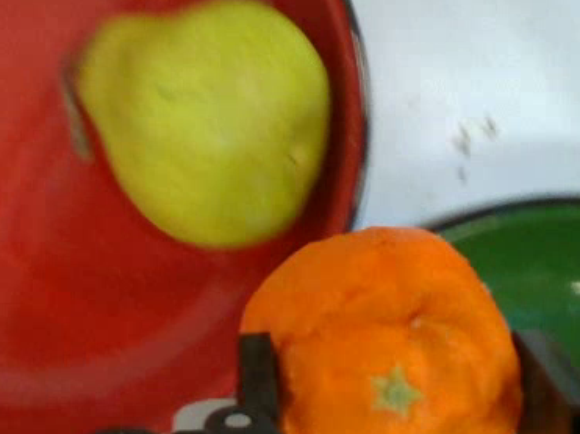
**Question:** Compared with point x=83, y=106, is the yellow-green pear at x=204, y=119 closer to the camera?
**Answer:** yes

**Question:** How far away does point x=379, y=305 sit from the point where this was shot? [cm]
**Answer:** 17.9

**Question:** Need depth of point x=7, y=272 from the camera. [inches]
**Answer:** 13.7

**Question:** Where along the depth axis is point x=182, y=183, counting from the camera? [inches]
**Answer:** 11.3

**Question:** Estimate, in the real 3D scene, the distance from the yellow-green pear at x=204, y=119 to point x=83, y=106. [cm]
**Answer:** 8.1

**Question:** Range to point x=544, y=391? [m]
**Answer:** 0.163

